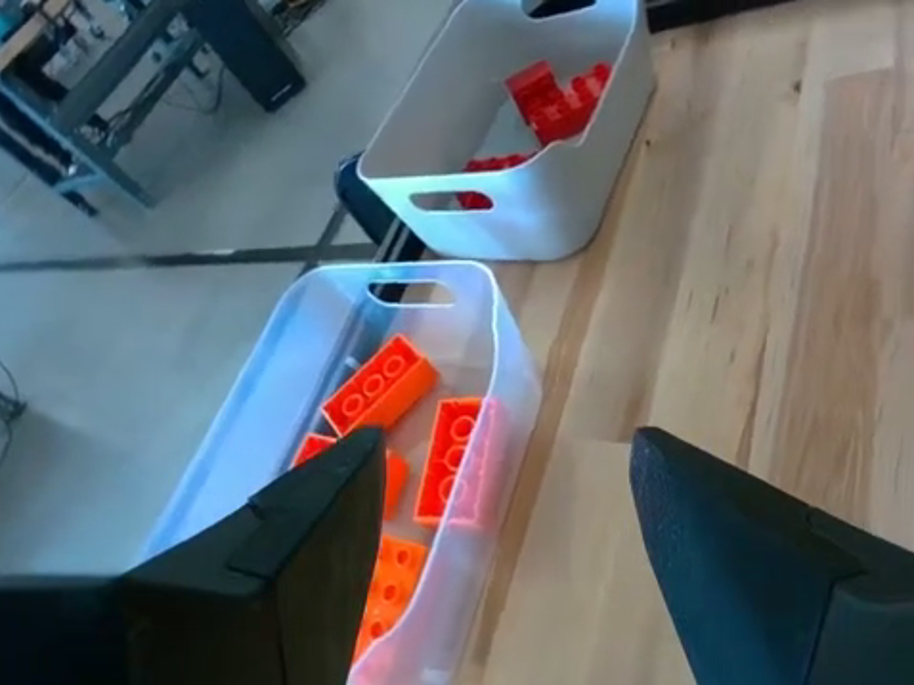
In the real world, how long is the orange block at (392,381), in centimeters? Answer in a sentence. I make the orange block at (392,381) about 6.4 centimeters.
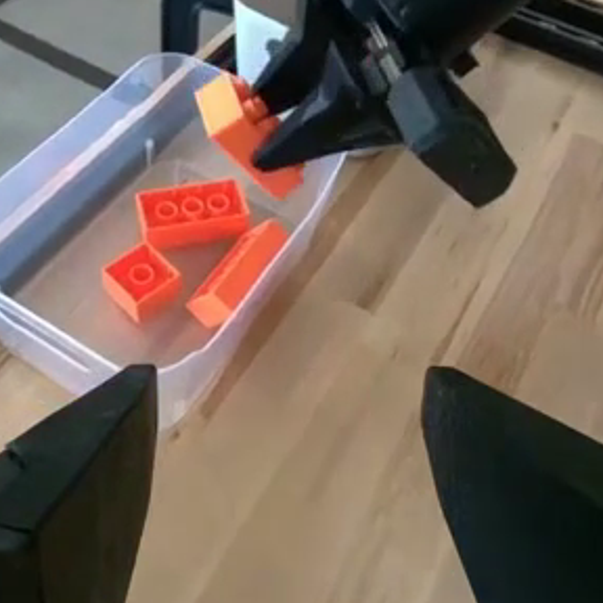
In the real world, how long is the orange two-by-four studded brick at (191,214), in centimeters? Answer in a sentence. I make the orange two-by-four studded brick at (191,214) about 6.7 centimeters.
